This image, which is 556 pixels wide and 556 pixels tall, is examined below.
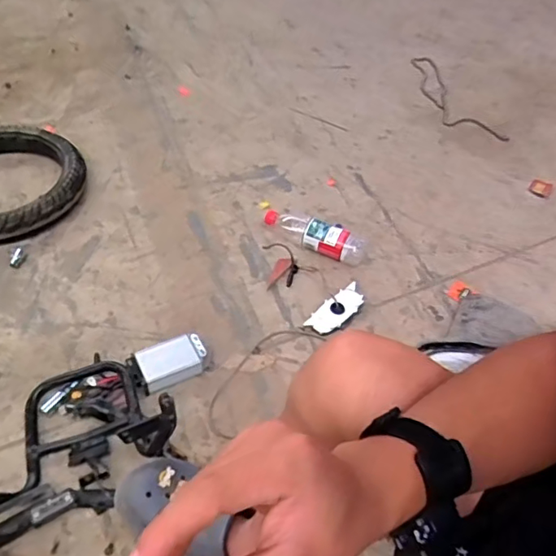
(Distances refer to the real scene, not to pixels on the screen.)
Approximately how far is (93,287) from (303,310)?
1.344ft

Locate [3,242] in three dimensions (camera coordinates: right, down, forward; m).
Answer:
(-0.552, -0.071, 1.079)

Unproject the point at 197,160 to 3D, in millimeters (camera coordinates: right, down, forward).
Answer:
(-198, -291, 1329)

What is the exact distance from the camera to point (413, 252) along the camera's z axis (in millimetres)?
1175

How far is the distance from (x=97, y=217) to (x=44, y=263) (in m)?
0.164

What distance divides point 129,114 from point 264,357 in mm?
850

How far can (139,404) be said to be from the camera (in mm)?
861

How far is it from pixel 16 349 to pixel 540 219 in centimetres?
118.5

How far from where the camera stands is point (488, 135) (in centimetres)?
155.8

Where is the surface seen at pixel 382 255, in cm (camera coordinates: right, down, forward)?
(22.5, -4.8, 115.5)

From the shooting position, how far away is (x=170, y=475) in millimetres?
705

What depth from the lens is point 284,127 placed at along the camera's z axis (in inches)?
57.91

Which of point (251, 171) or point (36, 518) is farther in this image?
point (251, 171)

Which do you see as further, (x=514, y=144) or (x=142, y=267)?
(x=514, y=144)

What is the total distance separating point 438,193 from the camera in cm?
131.3

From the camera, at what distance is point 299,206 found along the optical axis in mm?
1244

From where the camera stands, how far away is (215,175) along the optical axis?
130.2 centimetres

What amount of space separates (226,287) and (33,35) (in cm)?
119.5

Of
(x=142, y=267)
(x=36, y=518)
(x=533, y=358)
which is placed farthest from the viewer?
(x=142, y=267)

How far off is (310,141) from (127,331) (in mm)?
733

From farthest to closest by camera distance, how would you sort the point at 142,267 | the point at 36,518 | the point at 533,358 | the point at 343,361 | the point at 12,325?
the point at 142,267
the point at 12,325
the point at 36,518
the point at 343,361
the point at 533,358

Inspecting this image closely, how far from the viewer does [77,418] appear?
847 millimetres

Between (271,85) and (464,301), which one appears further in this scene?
(271,85)
